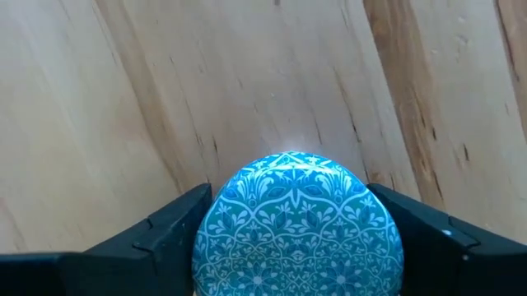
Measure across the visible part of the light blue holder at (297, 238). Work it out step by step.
Physical size ≈ 5.5 cm
Edges: (202, 224), (394, 224)
Size in pixels = 394 − 202 = 192 px
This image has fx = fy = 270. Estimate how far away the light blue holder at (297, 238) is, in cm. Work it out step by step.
Distance = focal length × physical size ÷ size in pixels = 270 × 5.5 ÷ 192 = 7.7 cm
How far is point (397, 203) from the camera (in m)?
0.085
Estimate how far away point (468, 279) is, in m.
0.059
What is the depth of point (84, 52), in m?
0.105
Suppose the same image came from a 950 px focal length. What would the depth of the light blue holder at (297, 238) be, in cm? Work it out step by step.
Distance = focal length × physical size ÷ size in pixels = 950 × 5.5 ÷ 192 = 27.2 cm
